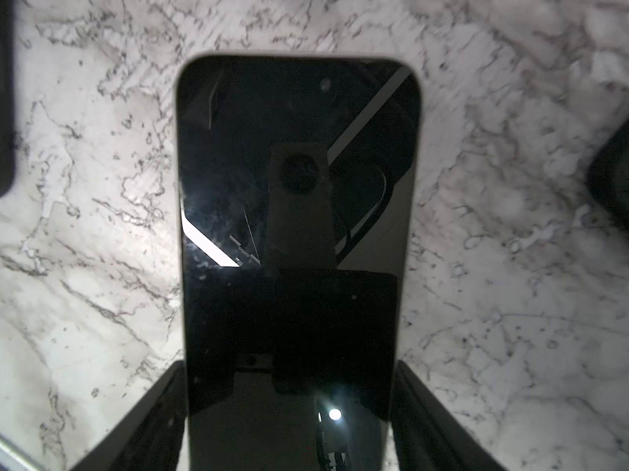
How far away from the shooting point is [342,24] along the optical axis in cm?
10.6

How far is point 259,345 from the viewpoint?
7.8 cm

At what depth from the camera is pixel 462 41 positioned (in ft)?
0.365

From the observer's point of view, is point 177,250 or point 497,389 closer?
point 177,250

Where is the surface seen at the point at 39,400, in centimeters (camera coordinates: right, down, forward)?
(-13.3, 7.5, 11.8)

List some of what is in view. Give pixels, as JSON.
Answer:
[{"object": "glossy pale-rimmed phone", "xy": [291, 204]}]

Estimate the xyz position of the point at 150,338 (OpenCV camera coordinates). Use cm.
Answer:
(-7.7, 4.5, 11.8)

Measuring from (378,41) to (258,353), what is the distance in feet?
0.392

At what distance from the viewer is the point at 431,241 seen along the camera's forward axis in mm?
123

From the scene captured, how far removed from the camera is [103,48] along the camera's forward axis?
9.9 cm

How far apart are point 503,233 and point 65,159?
194mm

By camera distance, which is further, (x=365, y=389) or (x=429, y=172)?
(x=429, y=172)

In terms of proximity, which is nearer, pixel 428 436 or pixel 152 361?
pixel 428 436

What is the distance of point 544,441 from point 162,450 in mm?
174

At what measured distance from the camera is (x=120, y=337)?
0.117m

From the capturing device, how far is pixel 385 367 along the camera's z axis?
3.30 inches

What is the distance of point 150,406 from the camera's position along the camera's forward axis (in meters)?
0.064

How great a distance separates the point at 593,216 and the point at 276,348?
147 mm
